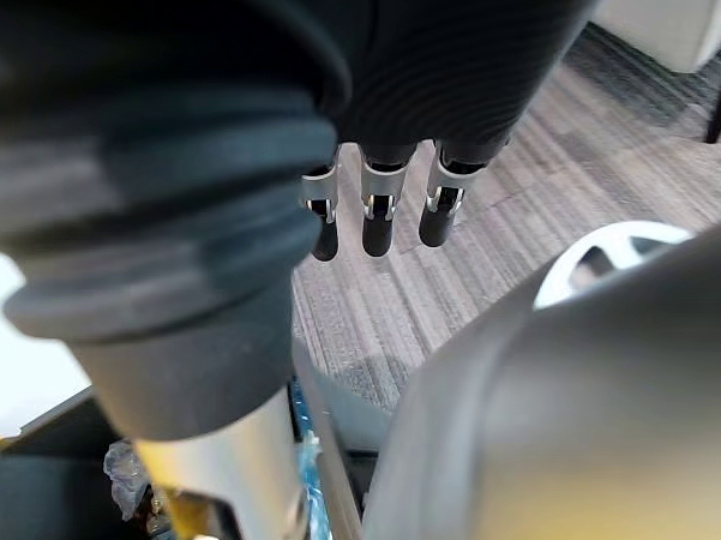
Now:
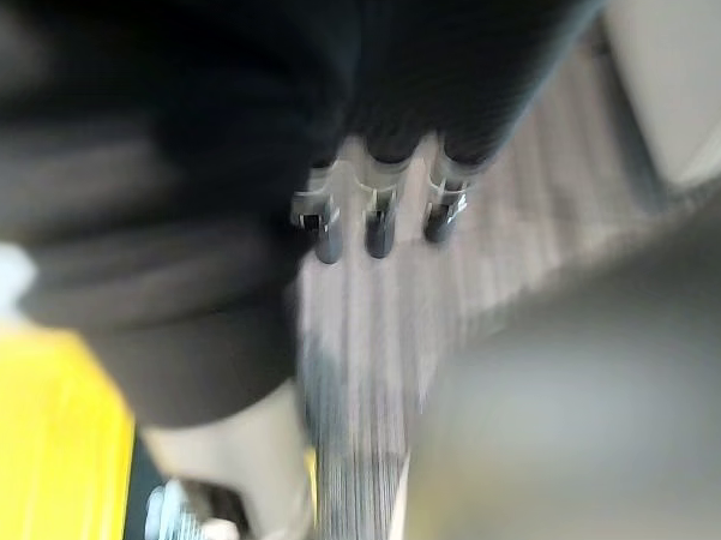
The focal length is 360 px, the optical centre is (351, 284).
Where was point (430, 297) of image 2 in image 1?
[495, 271]
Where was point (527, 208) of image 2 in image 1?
[548, 162]
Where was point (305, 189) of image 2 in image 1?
on the gripper
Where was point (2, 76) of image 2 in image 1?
on the gripper
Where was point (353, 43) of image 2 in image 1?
on the gripper
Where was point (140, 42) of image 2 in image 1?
on the gripper
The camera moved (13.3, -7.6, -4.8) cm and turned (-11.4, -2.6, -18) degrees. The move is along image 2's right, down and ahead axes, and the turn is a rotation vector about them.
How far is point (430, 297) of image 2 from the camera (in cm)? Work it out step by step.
In image 1: (495, 271)
Lens distortion: small
With the camera's turn undone = (495, 271) rotated by (11.4, 2.6, 18) degrees = (525, 248)
Disparity in x = 525 - 430 = 95 px
Pixels from centre = 525 - 351 = 174 px
Depth = (focal length * move right - pixels from centre * move ahead) / disparity = (360 * 13.3 - 174 * (-4.8)) / 95 = (4788 - (-835.2)) / 95 = 5623.2 / 95 = 59.2 cm
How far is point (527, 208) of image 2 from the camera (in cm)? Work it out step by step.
In image 1: (548, 162)
Lens distortion: small
With the camera's turn undone = (548, 162) rotated by (11.4, 2.6, 18) degrees = (629, 151)
Disparity in x = 629 - 527 = 102 px
Pixels from centre = 629 - 351 = 278 px
Depth = (focal length * move right - pixels from centre * move ahead) / disparity = (360 * 13.3 - 278 * (-4.8)) / 102 = (4788 - (-1334.4)) / 102 = 6122.4 / 102 = 60.0 cm
